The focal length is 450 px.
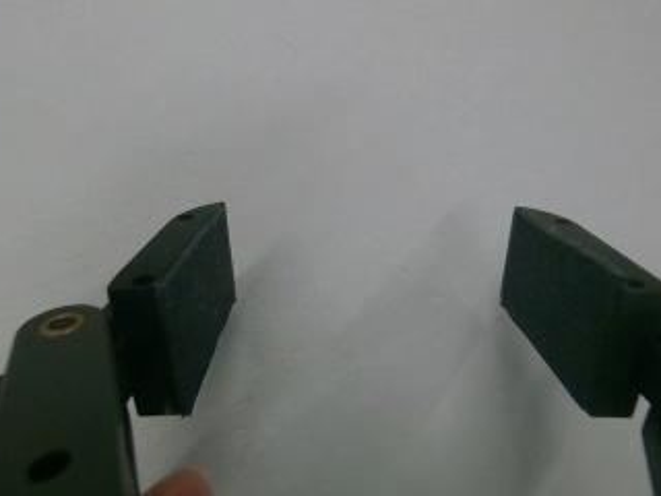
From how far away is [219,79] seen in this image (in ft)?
0.477

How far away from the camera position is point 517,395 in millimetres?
104

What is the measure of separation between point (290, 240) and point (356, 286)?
0.022 m

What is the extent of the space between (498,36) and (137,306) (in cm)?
15.1

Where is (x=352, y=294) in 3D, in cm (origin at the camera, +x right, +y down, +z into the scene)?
(0.6, 1.2, 11.4)

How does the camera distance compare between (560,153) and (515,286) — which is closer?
(515,286)

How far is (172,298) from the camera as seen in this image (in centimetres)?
7.1

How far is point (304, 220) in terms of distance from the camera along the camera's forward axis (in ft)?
0.405

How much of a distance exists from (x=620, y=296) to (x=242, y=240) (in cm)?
8.7

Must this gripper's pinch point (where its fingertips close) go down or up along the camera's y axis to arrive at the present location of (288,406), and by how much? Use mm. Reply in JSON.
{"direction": "down", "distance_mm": 41}

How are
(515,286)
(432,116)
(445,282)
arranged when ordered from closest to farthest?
(515,286), (445,282), (432,116)

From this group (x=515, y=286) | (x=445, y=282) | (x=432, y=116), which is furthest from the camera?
(x=432, y=116)

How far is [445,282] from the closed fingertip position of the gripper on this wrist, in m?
0.028

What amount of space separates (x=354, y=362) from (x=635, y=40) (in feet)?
0.506

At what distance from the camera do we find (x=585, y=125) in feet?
0.460

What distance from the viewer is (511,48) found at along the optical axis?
0.155 metres

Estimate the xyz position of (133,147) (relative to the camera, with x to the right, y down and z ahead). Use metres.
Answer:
(-0.058, -0.030, 0.133)

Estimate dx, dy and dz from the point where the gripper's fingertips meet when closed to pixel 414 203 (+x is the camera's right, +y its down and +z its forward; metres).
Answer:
(0.017, -0.008, 0.019)

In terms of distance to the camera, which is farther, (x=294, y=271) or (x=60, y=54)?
(x=60, y=54)

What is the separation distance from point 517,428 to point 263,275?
71 millimetres

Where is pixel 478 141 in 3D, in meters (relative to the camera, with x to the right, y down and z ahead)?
(0.045, -0.033, 0.137)

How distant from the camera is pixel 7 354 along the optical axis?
10.6 cm

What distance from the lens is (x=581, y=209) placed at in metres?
0.127

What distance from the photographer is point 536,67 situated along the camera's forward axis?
151mm

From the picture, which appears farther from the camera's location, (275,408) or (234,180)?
(234,180)

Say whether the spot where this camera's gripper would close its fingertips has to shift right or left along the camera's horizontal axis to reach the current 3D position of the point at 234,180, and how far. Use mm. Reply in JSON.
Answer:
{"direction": "left", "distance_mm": 34}

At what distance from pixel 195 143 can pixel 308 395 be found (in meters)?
0.080
